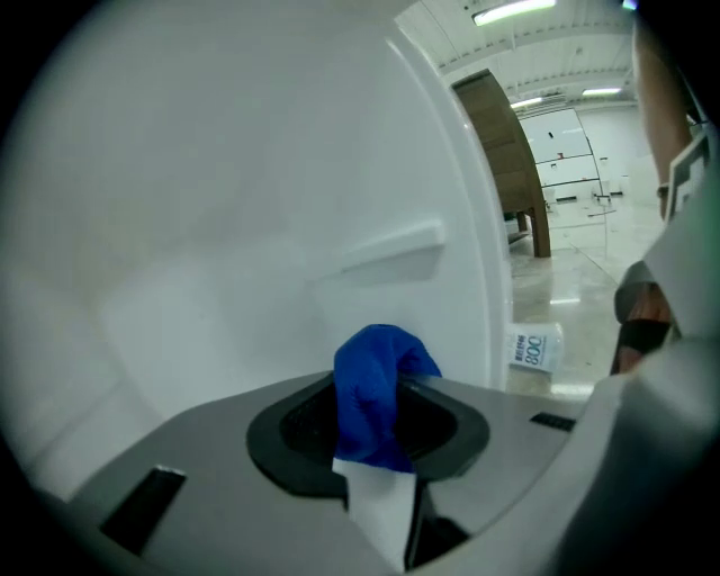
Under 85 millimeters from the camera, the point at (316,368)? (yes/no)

No.

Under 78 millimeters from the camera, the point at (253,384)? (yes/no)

No.

